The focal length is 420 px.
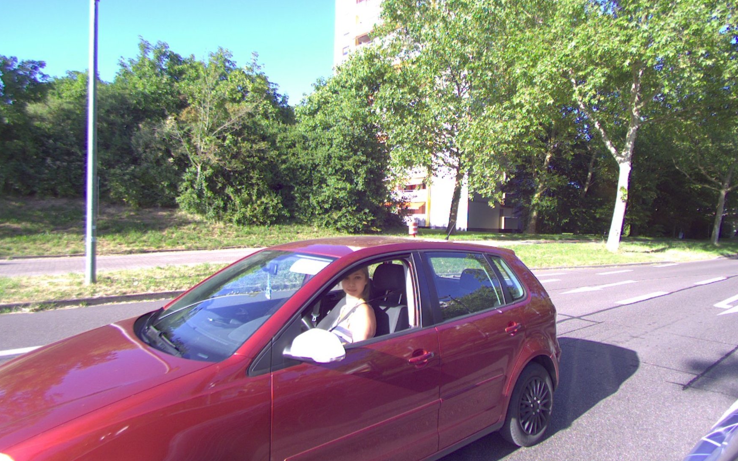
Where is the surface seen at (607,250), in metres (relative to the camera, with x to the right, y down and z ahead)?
(12.10, 0.96, 21.11)

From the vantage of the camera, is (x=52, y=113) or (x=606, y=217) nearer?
(x=52, y=113)

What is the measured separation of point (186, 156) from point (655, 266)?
2156 cm

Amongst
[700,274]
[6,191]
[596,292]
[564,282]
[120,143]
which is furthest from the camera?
[120,143]

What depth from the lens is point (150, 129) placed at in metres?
21.3

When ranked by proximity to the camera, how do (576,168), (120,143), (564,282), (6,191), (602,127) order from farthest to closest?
(576,168)
(602,127)
(120,143)
(6,191)
(564,282)

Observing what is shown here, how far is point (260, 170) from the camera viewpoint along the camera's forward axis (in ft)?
68.8

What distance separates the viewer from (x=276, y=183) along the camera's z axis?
73.4ft

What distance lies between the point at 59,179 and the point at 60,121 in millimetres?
4672

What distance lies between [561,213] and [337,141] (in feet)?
85.9

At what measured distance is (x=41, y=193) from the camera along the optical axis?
58.5 feet

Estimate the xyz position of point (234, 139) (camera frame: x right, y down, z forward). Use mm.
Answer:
(-6061, -3944, 19019)

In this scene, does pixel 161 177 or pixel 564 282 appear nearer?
pixel 564 282

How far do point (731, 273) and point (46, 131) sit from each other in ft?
93.1

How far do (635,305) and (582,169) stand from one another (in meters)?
34.5

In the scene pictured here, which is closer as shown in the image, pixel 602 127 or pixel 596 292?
pixel 596 292

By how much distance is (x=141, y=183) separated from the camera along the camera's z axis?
1895 cm

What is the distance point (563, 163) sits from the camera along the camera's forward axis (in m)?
40.7

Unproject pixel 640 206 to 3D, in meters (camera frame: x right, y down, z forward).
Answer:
(27.63, -2.35, 42.43)

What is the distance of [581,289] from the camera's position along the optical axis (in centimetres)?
1088

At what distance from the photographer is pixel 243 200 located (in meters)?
20.4

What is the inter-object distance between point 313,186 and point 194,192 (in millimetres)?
5703

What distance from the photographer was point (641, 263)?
63.0 ft
